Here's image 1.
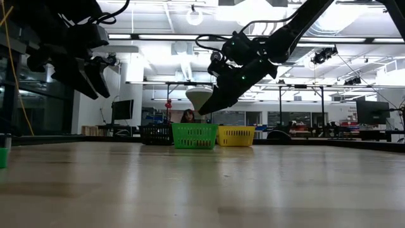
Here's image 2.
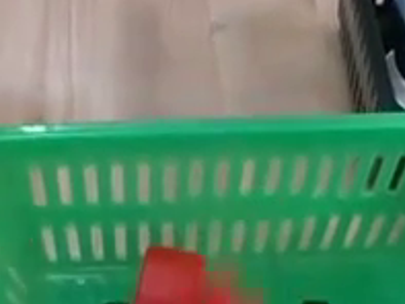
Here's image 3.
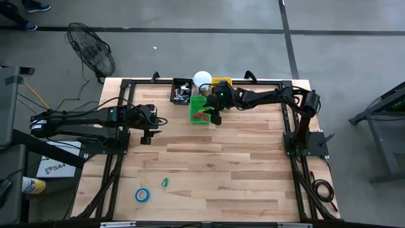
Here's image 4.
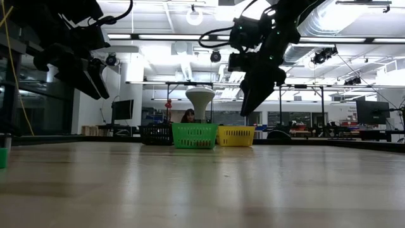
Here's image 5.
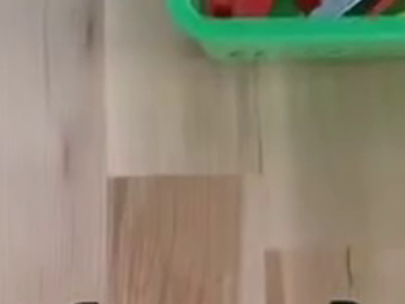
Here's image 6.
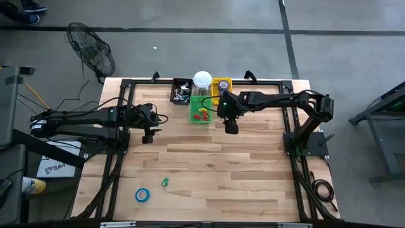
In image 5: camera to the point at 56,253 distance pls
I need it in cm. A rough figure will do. About 18 centimeters.
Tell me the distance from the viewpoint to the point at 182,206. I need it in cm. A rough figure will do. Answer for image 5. About 19 centimeters.
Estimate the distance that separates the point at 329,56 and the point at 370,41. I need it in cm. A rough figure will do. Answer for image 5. About 4 centimeters.
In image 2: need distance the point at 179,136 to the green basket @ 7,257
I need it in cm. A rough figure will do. About 6 centimeters.
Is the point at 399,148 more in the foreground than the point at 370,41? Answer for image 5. No.
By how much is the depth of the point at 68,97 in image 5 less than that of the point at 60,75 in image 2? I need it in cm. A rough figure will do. 7 centimeters.
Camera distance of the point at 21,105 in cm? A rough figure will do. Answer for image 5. About 19 centimeters.
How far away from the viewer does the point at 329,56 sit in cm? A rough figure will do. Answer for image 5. About 20 centimeters.
